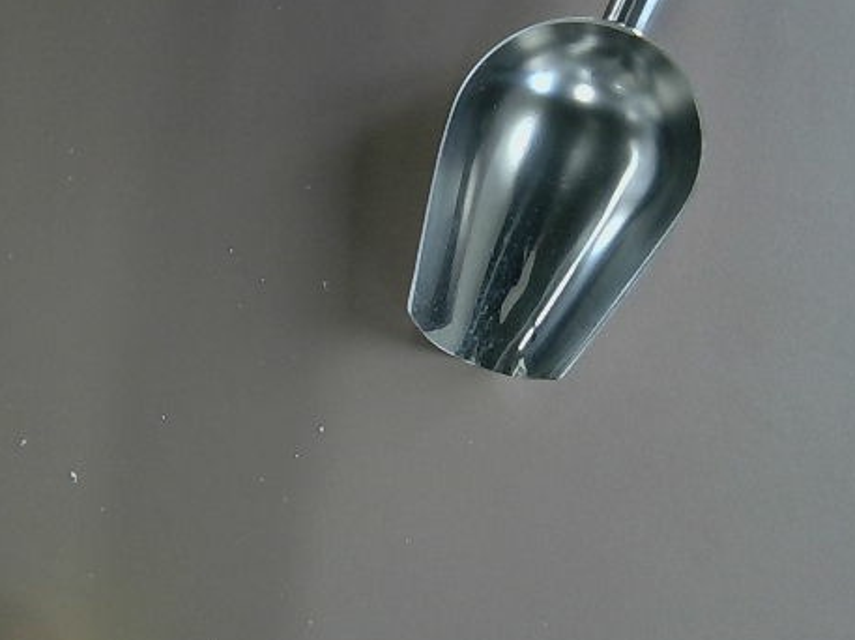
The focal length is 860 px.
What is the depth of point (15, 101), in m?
0.380
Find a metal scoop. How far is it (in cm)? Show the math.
Pixel: (571, 148)
Edge pixels: (478, 64), (699, 122)
Apparent size = √((699 - 478)² + (122 - 64)²) = 228 px
True size ≈ 8.6 cm
Distance from the camera = focal length · true size / apparent size = 860 · 8.6 / 228 = 32.4 cm
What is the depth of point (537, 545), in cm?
37.8
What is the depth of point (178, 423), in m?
0.383
